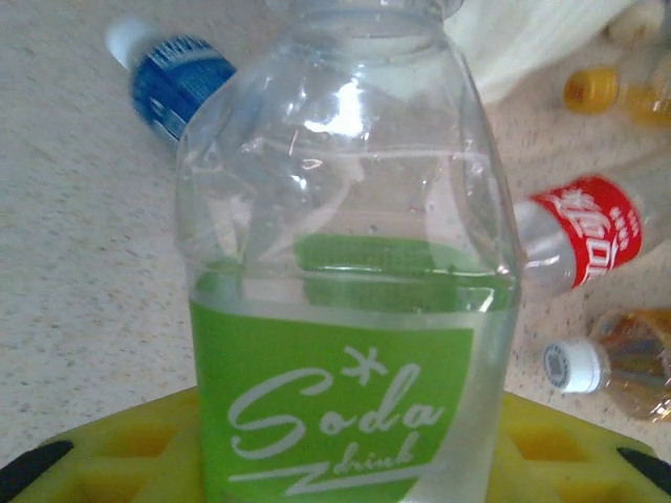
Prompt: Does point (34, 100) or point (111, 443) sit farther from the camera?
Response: Point (34, 100).

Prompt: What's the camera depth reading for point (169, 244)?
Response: Around 26.9 centimeters.

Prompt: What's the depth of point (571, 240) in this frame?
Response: Around 22.1 centimeters.

